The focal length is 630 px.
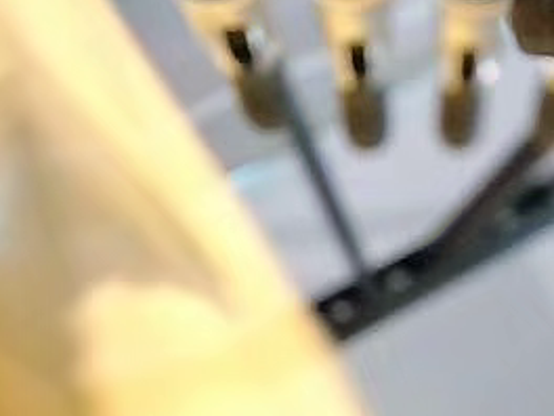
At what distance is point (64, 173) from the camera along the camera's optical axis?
93 millimetres

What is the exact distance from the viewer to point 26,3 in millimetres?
114

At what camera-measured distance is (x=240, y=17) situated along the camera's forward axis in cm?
12.5

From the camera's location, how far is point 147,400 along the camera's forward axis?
77mm

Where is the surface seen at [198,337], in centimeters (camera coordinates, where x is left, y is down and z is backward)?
(1.0, 1.7, -8.6)

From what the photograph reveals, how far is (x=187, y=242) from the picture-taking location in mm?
96

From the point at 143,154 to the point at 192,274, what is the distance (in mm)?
22

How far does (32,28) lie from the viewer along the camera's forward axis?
110 millimetres

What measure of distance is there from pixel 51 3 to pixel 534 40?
86 millimetres

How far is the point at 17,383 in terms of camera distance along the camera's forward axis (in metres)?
0.07

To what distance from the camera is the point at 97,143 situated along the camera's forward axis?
0.321 ft

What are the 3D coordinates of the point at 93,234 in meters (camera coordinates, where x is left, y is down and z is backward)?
(0.024, 0.004, -0.089)

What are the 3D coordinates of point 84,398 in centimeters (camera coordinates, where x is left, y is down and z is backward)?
(2.1, 2.2, -7.5)

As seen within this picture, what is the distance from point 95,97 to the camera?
4.13 inches
